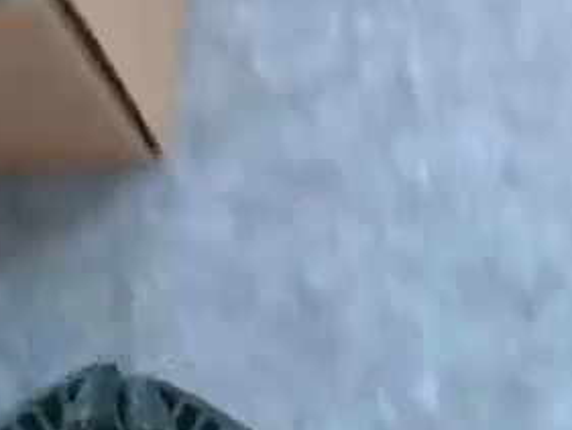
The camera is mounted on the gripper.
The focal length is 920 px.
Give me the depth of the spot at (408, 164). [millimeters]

Approx. 176 mm

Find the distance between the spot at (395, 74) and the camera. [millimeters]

Approx. 185 mm

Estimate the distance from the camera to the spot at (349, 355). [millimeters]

Approx. 163 mm

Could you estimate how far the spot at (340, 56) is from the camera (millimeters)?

Approx. 189 mm

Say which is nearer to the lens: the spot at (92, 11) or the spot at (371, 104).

The spot at (92, 11)

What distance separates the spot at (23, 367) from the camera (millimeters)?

Approx. 175 mm

